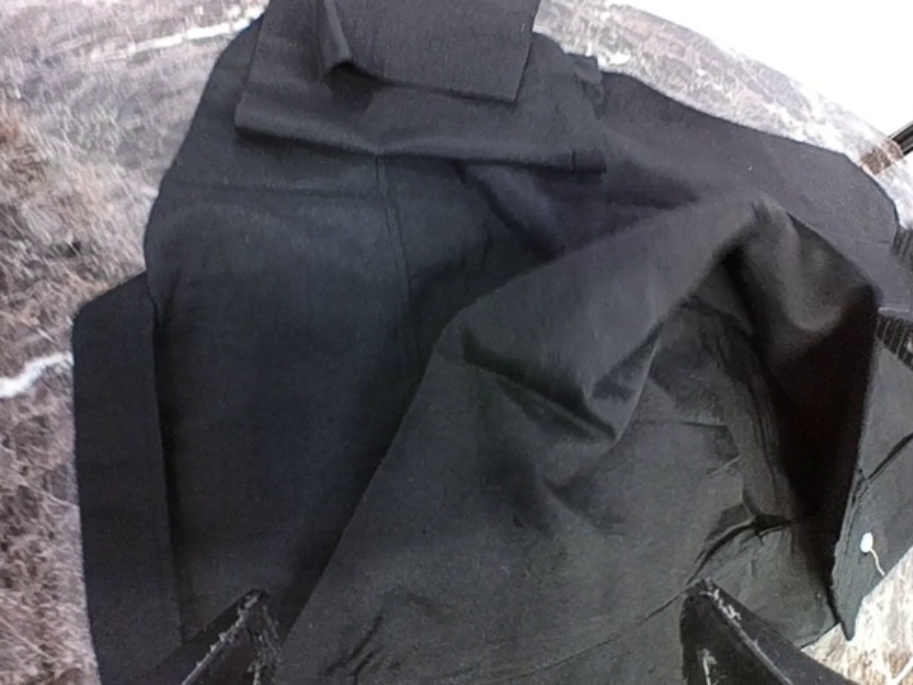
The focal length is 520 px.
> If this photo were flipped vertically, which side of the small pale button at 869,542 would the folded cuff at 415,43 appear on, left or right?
left
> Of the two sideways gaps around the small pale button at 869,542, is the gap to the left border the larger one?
yes
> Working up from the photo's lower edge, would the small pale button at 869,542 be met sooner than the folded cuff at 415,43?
yes
